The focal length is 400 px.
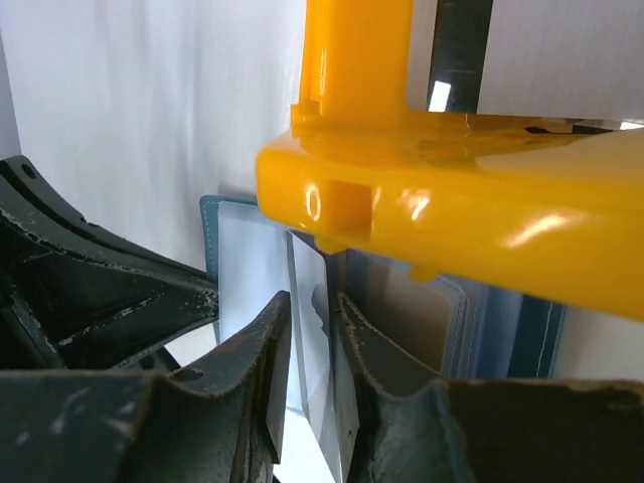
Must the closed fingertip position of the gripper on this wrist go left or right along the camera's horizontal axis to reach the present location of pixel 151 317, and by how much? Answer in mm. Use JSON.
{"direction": "left", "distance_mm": 78}

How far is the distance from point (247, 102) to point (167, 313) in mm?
106

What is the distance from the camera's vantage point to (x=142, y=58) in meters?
0.229

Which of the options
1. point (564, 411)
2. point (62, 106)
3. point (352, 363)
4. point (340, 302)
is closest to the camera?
point (564, 411)

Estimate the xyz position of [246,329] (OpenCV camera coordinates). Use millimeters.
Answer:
(-20, 22, 103)

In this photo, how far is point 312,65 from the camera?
9.0 centimetres

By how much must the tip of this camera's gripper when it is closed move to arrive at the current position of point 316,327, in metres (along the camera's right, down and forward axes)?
(0.002, 0.011, 0.002)

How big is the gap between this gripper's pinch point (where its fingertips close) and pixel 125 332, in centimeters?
9.9

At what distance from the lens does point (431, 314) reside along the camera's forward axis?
13.1 cm

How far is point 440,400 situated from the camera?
3.4 centimetres

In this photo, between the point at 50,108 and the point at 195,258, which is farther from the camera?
the point at 50,108

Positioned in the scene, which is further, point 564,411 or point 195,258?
point 195,258

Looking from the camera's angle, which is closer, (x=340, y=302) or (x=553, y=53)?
(x=553, y=53)

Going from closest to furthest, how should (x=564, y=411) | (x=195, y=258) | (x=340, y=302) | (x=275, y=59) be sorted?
(x=564, y=411), (x=340, y=302), (x=275, y=59), (x=195, y=258)

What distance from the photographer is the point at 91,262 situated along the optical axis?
6.54 inches

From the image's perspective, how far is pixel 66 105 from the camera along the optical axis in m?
0.335

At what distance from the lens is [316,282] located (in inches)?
5.83

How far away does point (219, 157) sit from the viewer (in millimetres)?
196

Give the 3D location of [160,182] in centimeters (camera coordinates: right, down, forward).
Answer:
(-10.2, -3.9, 24.7)

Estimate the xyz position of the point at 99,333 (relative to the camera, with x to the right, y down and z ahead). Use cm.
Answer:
(-10.2, 4.0, 17.8)

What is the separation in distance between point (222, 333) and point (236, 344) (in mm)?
118

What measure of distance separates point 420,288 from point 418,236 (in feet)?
0.272

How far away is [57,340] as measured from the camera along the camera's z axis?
166 millimetres

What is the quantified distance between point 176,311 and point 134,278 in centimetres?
2.6

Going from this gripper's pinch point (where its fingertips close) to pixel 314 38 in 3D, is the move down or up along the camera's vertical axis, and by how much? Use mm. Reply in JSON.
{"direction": "up", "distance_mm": 66}

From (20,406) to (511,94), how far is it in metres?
0.112

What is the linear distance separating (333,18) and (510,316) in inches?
3.57
